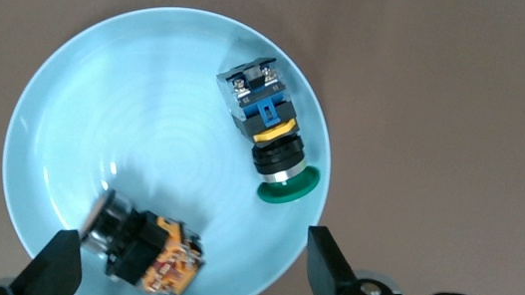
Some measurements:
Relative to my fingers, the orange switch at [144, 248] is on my left.
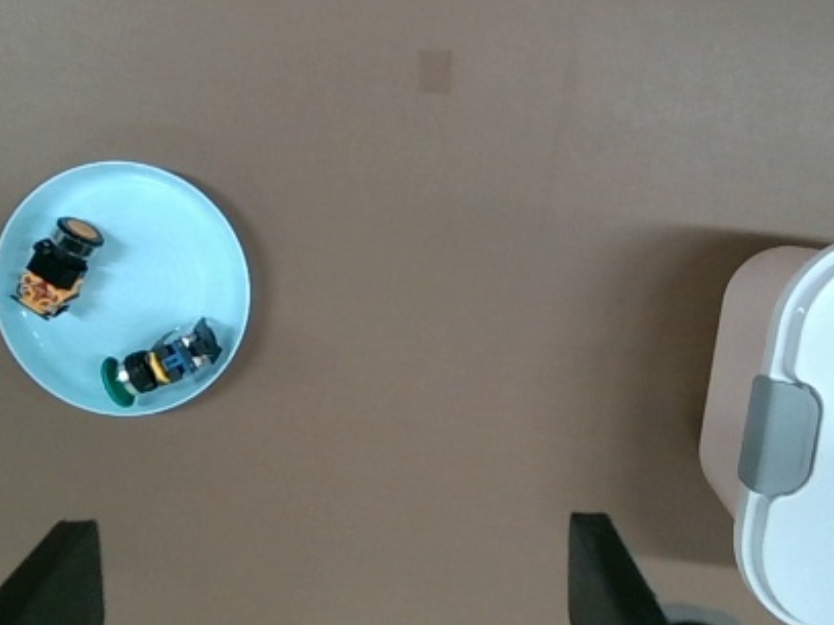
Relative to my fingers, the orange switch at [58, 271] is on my left.
